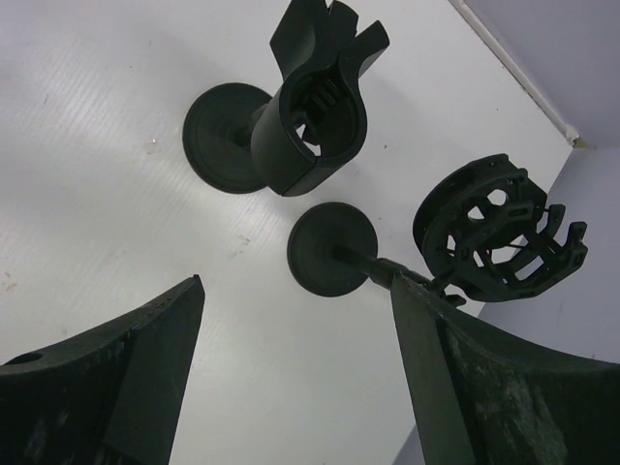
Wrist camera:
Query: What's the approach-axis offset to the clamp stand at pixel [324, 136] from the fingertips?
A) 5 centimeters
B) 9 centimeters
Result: B
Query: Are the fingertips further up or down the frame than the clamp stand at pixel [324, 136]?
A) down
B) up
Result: A
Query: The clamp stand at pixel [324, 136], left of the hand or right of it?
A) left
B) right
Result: B
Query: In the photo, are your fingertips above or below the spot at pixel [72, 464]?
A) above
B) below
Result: A
